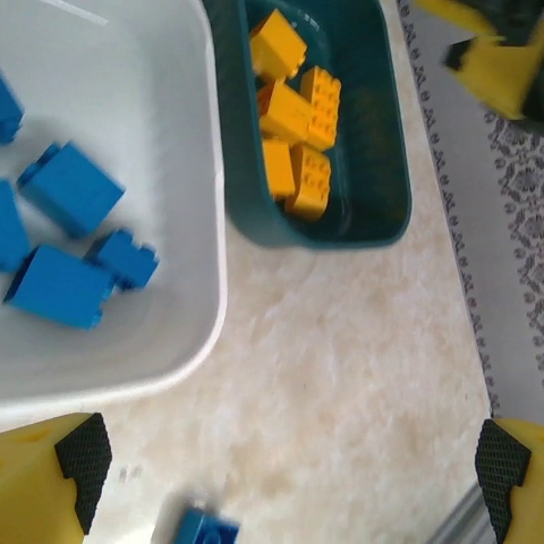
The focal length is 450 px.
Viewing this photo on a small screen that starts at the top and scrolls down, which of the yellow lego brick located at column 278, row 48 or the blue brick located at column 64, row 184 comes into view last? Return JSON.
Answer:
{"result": "the blue brick"}
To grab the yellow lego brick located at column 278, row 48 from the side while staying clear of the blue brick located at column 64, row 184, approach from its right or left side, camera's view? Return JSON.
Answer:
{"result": "right"}
